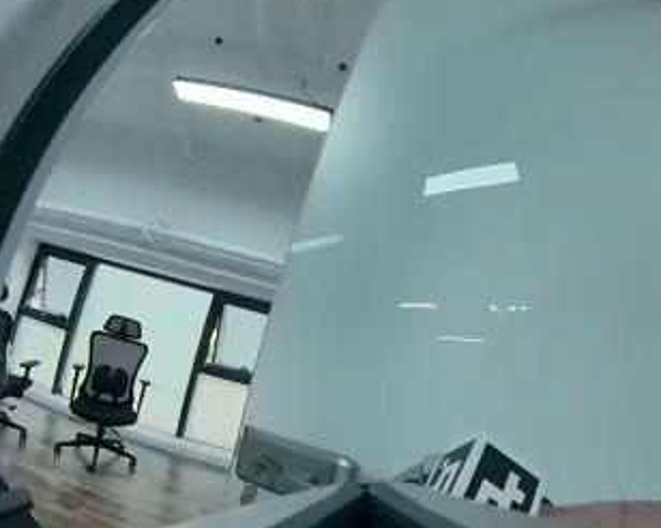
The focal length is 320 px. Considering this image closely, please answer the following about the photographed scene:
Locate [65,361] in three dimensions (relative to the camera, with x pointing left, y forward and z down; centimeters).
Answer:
(283.3, 282.3, 93.4)

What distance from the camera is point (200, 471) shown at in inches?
92.40

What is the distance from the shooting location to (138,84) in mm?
2734

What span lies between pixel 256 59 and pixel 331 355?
106.44 inches

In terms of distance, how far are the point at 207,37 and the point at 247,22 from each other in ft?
1.25

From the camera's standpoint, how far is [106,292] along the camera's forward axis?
3138 mm

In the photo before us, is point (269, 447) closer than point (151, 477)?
Yes

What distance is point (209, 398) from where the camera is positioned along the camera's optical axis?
295.5 cm

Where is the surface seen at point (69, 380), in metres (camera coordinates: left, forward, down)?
(2.780, 2.781, 1.132)

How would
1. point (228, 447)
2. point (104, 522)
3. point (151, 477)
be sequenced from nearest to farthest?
point (104, 522) < point (151, 477) < point (228, 447)

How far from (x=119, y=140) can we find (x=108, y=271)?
1473 mm

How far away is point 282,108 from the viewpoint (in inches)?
83.72

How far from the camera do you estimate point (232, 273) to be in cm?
314.2

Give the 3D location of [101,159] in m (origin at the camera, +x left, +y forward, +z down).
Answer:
(2.533, 3.231, -1.225)

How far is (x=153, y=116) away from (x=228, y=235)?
4.892 ft

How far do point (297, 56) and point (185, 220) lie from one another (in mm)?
1849

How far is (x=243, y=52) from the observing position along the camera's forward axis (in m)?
2.36

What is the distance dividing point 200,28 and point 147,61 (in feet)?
2.19

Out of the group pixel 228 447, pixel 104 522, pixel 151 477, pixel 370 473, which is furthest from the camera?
pixel 228 447

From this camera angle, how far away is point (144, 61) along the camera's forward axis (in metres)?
2.50

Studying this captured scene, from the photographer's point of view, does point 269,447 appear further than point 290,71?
No

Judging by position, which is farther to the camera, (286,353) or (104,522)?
(104,522)

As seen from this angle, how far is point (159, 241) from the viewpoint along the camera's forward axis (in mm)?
2862
